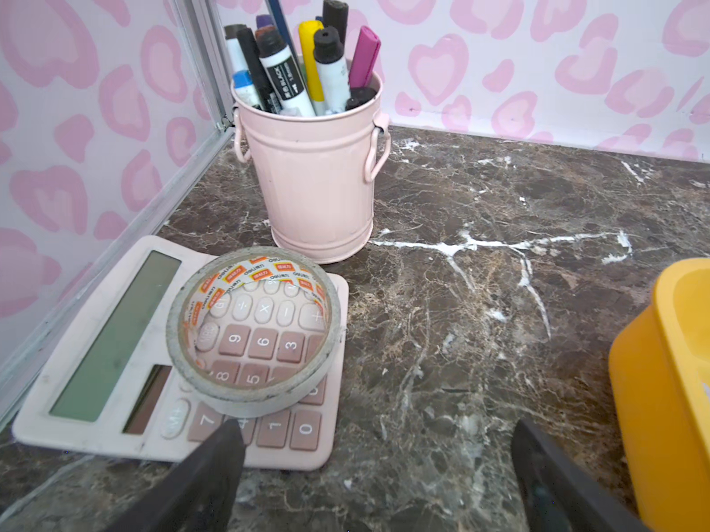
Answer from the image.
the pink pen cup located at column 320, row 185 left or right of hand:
left
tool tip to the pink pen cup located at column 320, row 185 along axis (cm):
13.2
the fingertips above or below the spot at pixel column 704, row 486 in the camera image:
above
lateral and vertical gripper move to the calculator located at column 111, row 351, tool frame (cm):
left by 14.3 and down by 2.4
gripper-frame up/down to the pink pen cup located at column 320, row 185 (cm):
up by 4.4
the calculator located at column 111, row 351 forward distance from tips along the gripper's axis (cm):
6.2
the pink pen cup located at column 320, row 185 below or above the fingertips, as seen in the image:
above
